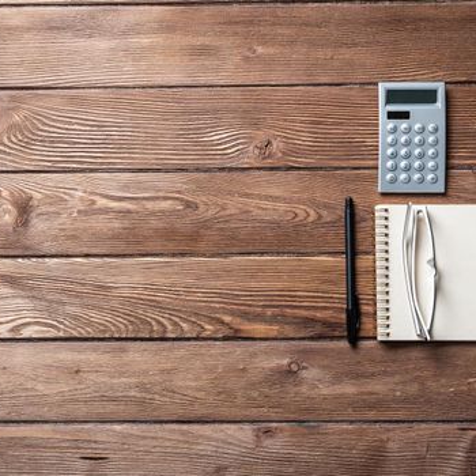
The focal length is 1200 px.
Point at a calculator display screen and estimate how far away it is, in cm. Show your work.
Location: (411, 97)
Edge pixels: (386, 97), (435, 97)
Size in the image = 435 - 386 = 49 px
True size ~ 4.9 cm
Depth = focal length * true size / size in the image = 1200 * 4.9 / 49 = 120.0 cm
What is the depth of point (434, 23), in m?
1.21
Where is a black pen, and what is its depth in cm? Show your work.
Location: (351, 276)
Edge pixels: (348, 197), (352, 344)
Size in the image = sqrt((352 - 348)**2 + (344 - 197)**2) = 147 px
True size ~ 14.7 cm
Depth = focal length * true size / size in the image = 1200 * 14.7 / 147 = 120.0 cm
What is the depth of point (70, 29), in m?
1.22
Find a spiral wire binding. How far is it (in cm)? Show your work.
Location: (382, 271)
Edge pixels: (381, 207), (382, 337)
Size in the image = sqrt((382 - 381)**2 + (337 - 207)**2) = 130 px
True size ~ 13.1 cm
Depth = focal length * true size / size in the image = 1200 * 13.1 / 130 = 120.9 cm
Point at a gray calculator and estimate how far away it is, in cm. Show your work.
Location: (412, 138)
Edge pixels: (412, 83), (412, 192)
Size in the image = 192 - 83 = 109 px
True size ~ 10.9 cm
Depth = focal length * true size / size in the image = 1200 * 10.9 / 109 = 120.0 cm
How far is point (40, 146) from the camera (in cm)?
121.4
